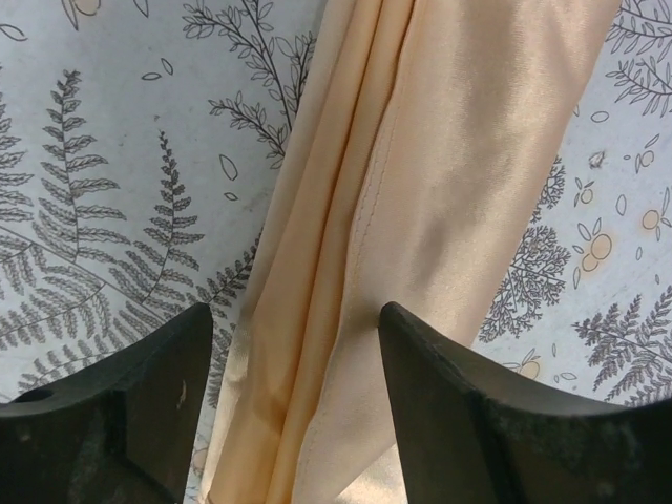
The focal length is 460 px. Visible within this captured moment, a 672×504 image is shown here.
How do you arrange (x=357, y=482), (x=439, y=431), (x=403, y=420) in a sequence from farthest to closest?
(x=357, y=482)
(x=403, y=420)
(x=439, y=431)

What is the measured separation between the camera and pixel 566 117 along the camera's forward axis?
15.4 cm

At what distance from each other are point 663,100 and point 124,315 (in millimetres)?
212

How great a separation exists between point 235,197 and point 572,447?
0.387ft

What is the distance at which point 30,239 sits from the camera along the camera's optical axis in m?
0.130

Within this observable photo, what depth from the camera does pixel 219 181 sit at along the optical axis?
5.58 inches

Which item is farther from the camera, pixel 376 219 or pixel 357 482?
pixel 357 482

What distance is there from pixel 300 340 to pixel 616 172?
0.140m

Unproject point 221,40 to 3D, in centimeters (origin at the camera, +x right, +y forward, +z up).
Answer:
(-3.4, 13.0, 6.2)

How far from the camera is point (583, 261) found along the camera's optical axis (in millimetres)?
194

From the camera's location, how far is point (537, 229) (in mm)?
183

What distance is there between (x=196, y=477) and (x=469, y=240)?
0.135 m

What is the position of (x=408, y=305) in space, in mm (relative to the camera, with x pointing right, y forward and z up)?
(24, 152, -18)

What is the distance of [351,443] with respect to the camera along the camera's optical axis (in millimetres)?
151

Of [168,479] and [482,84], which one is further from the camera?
[482,84]

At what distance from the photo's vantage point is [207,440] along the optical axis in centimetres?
16.8

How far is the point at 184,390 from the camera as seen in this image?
0.109 m

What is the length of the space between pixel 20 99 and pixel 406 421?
13.5 centimetres

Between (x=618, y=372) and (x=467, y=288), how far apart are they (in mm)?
116

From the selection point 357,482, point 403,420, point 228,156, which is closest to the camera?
point 403,420

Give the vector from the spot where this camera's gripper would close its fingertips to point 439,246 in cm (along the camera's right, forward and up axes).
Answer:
(4.7, 0.2, 2.2)

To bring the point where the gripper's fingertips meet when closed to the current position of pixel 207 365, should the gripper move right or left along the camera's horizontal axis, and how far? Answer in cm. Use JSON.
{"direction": "left", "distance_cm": 2.6}

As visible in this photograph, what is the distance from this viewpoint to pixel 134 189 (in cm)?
13.5

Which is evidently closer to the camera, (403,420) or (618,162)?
(403,420)

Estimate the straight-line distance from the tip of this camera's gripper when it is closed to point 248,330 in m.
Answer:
0.017

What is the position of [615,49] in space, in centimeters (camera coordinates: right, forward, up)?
(9.9, 16.9, 7.2)

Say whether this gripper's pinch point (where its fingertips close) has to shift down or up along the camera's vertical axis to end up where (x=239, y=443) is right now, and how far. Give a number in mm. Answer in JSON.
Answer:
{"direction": "down", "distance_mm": 44}
